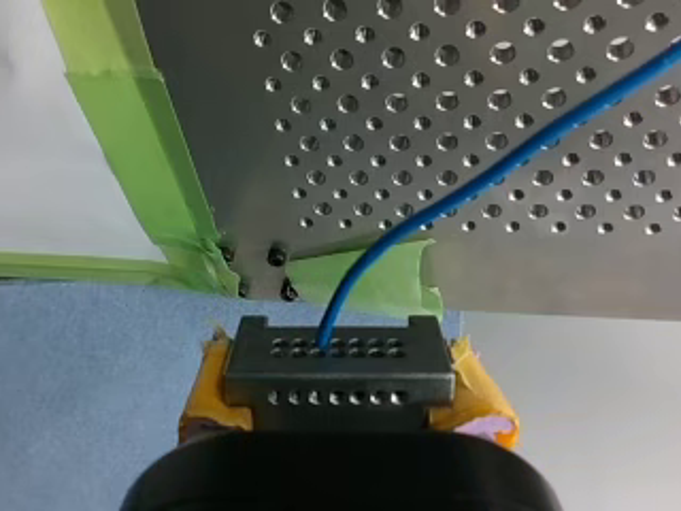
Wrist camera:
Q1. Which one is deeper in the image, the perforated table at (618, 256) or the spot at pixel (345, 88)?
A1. the perforated table at (618, 256)

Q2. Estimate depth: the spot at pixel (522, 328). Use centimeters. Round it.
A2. 38 centimeters

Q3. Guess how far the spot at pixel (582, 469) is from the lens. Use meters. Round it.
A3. 0.50 meters

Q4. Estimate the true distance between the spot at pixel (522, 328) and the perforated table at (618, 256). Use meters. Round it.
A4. 0.08 meters

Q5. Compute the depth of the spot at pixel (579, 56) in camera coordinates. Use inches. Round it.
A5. 10 inches

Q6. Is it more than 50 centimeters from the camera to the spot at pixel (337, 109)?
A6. no

